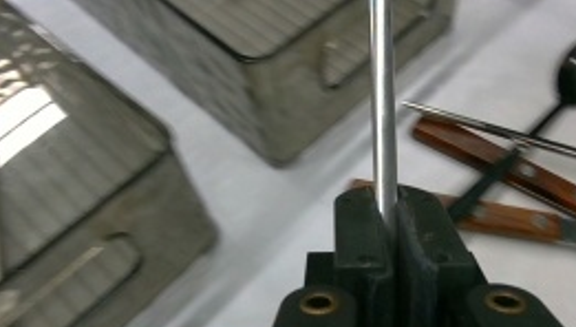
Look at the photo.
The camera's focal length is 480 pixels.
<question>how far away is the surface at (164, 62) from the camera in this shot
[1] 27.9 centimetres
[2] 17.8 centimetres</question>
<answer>[1]</answer>
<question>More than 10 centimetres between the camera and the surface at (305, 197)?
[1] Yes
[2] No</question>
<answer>[1]</answer>
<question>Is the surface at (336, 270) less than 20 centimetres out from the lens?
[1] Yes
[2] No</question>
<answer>[1]</answer>
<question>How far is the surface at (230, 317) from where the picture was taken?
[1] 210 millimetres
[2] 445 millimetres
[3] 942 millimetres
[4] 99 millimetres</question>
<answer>[1]</answer>
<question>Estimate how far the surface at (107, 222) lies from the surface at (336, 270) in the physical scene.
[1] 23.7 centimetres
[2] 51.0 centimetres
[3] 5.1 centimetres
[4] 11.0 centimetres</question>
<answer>[4]</answer>
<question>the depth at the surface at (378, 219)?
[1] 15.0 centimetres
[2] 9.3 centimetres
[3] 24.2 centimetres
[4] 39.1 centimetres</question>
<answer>[2]</answer>
